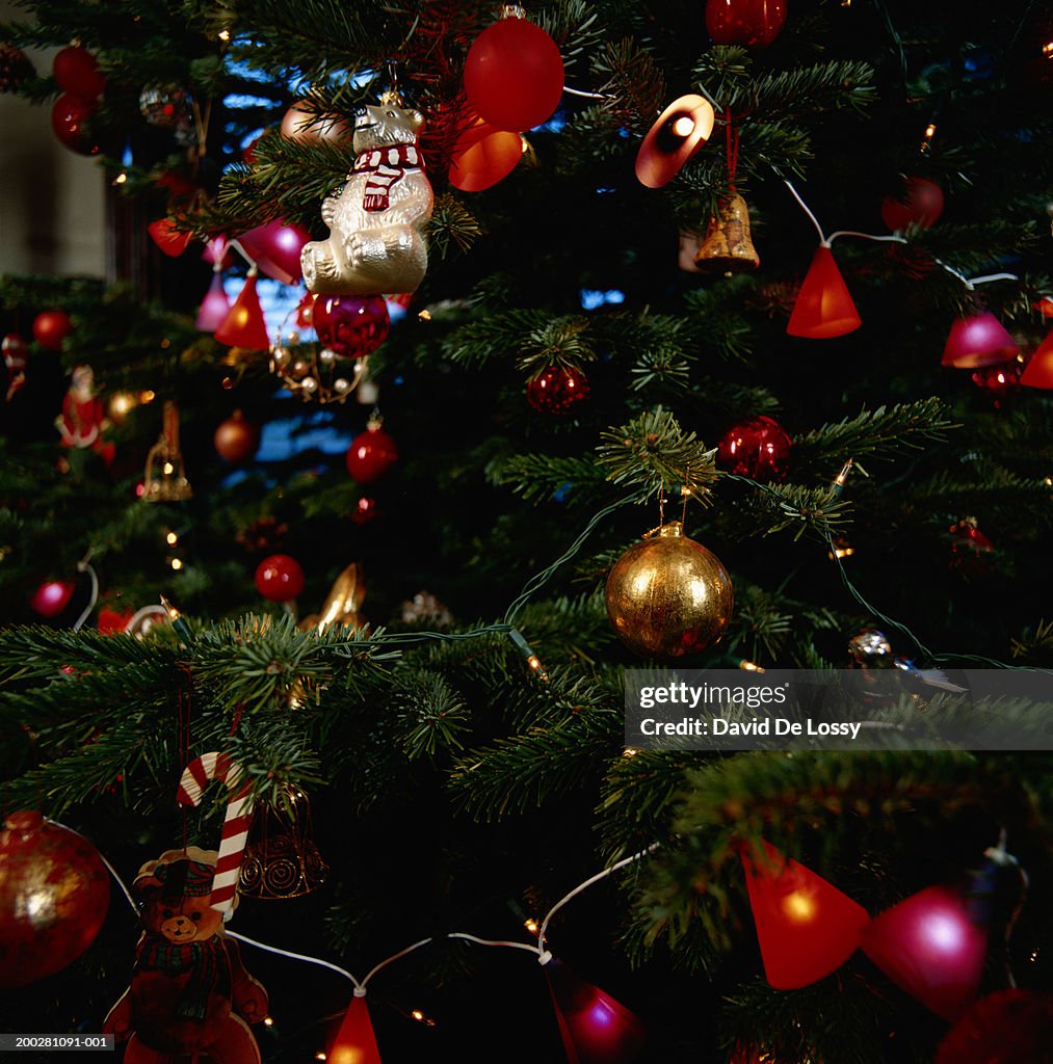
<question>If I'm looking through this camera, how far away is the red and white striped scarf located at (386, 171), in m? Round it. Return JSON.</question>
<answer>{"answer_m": 0.60}</answer>
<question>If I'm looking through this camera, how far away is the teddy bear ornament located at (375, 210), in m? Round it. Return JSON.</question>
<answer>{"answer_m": 0.60}</answer>
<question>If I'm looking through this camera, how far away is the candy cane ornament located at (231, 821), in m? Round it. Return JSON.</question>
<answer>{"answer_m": 0.53}</answer>
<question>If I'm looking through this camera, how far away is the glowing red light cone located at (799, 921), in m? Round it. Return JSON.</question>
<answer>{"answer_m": 0.48}</answer>
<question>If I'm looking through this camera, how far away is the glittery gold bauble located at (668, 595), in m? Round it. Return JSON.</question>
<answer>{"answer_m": 0.57}</answer>
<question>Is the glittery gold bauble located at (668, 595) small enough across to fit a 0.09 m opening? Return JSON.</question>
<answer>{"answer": true}</answer>
